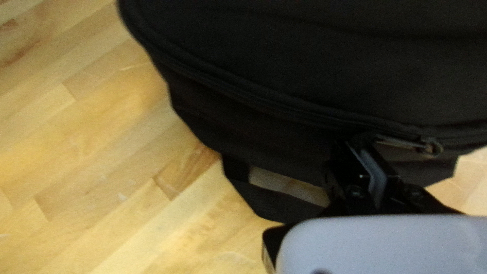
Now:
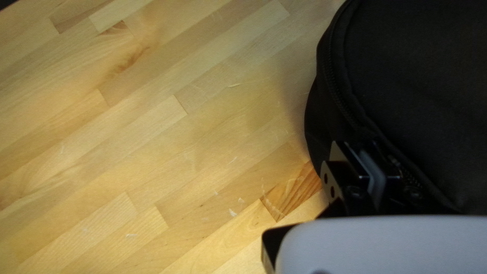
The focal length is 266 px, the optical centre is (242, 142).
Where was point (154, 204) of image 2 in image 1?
[33, 197]
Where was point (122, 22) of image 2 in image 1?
[12, 20]
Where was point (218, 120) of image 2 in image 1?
[109, 103]
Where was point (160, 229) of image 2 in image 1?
[38, 225]
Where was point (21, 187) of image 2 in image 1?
out of view
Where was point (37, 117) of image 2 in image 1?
out of view
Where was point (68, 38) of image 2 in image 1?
out of view
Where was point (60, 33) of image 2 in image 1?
out of view
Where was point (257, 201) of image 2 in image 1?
[150, 180]
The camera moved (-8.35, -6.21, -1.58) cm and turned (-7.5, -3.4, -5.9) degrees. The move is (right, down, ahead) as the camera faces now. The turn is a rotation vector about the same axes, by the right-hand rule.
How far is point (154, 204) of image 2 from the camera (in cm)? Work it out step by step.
Same point in image 1: (33, 197)
Lens distortion: small
With the camera's turn undone = (33, 197) rotated by (7.5, 3.4, 5.9) degrees = (57, 140)
Disparity in x = 57 − 154 = -97 px
Pixels from centre = 57 − 242 = -185 px
Depth = (focal length × move right − pixels from centre × move ahead) / disparity = (266 × (-8.35) − (-185) × (-1.58)) / (-97) = (-2221.1 − 292.3) / (-97) = -2513.4 / (-97) = 25.9 cm
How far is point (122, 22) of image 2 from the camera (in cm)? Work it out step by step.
Same point in image 1: (12, 20)
Lens distortion: small
With the camera's turn undone = (12, 20) rotated by (7.5, 3.4, 5.9) degrees = (38, -41)
Disparity in x = 38 − 122 = -84 px
Pixels from centre = 38 − 242 = -204 px
Depth = (focal length × move right − pixels from centre × move ahead) / disparity = (266 × (-8.35) − (-204) × (-1.58)) / (-84) = (-2221.1 − 322.32) / (-84) = -2543.42 / (-84) = 30.3 cm
